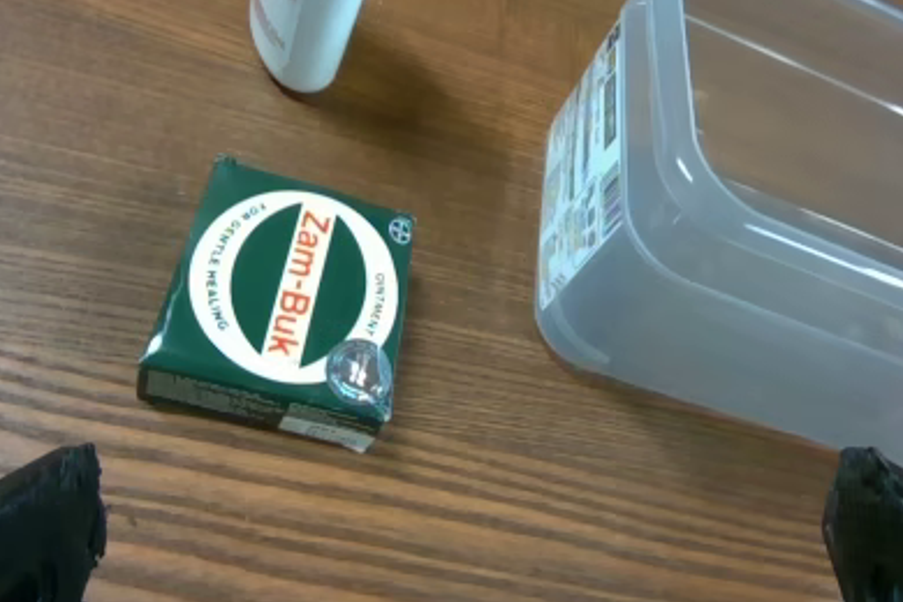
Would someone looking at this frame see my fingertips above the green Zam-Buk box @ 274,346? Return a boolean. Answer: False.
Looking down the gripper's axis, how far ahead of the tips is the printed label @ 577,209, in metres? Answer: Still 0.137 metres.
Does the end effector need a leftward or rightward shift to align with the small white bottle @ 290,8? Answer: My answer: left.
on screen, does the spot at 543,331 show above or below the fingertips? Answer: The spot at 543,331 appears above the fingertips in the image.
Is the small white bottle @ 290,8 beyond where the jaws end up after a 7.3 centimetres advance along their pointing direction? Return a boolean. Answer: True
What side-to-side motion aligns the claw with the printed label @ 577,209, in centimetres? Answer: 3.4 centimetres to the right, approximately.
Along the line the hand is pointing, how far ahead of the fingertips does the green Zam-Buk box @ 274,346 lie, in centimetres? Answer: Around 8.4 centimetres to go.
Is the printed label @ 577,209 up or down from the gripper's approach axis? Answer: In the gripper frame, pointing straight at the printed label @ 577,209 requires the gripper to move down.
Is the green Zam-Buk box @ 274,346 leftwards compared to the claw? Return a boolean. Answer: True
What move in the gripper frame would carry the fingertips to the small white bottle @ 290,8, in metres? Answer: Move 0.057 metres to the left, 0.027 metres up and 0.175 metres forward.
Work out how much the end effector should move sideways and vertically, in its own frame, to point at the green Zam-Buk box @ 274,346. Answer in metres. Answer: To line the gripper up with the green Zam-Buk box @ 274,346 in its own frame, it should move 0.048 metres to the left and 0.039 metres down.
